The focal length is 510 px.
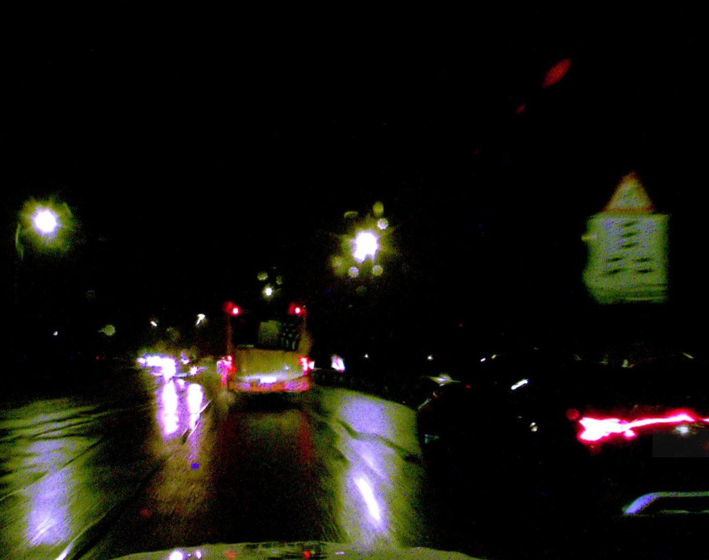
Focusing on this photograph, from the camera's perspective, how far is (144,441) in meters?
8.31

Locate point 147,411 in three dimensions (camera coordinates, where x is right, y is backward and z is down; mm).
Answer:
(-5563, -12944, 3444)

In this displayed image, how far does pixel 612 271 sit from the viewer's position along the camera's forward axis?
1011 cm

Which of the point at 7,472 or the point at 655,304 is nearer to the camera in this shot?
the point at 7,472

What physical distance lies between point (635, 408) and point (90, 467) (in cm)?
625

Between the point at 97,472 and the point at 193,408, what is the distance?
24.8ft

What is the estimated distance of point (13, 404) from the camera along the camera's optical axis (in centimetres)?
1447

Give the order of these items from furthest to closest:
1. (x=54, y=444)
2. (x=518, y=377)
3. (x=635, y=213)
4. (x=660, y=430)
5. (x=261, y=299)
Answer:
(x=261, y=299) > (x=635, y=213) > (x=54, y=444) > (x=518, y=377) > (x=660, y=430)

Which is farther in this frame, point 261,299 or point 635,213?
point 261,299

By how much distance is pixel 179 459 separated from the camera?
22.7 ft

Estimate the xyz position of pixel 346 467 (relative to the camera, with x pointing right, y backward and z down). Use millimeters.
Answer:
(-92, -6626, 2438)

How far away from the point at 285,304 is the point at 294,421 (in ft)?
11.2

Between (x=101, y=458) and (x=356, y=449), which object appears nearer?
(x=101, y=458)

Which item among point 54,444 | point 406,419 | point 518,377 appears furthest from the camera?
point 406,419

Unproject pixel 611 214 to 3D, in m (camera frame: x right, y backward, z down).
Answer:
(4.54, -10.26, -1.11)

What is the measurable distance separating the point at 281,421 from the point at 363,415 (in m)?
3.09

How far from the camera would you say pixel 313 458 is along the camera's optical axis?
703 cm

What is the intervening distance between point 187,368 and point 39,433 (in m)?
20.4

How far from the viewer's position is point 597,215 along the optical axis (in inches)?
404

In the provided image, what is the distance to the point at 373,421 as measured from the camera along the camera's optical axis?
1126 cm

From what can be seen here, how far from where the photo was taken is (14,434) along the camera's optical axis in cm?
870

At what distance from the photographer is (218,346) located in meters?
14.5

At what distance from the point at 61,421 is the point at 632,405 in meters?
11.2
